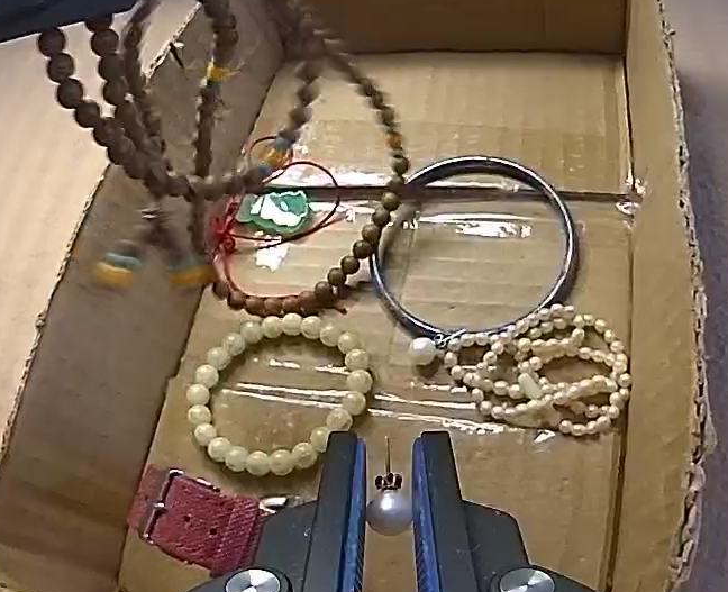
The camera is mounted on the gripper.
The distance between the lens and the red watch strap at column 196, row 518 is 15.2 centimeters.
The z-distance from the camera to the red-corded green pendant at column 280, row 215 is 26.4 centimeters.
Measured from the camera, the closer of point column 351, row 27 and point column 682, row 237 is point column 682, row 237.
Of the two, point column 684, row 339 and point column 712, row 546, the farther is point column 712, row 546.
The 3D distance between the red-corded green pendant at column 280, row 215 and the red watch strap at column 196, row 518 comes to 13.9 centimeters.
